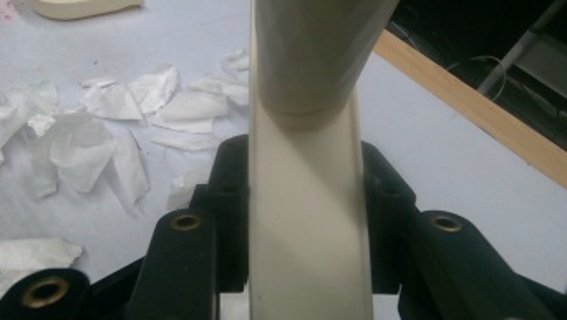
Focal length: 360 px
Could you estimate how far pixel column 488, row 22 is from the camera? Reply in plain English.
Its depth is about 59.5 inches.
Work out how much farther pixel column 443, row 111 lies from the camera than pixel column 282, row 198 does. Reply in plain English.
Approximately 11.4 inches.
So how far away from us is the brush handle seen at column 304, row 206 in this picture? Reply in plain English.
It's about 3.4 inches away.
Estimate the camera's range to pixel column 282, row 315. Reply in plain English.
The camera is 3.0 inches from pixel column 282, row 315.
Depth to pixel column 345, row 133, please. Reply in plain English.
It's about 3.7 inches away.
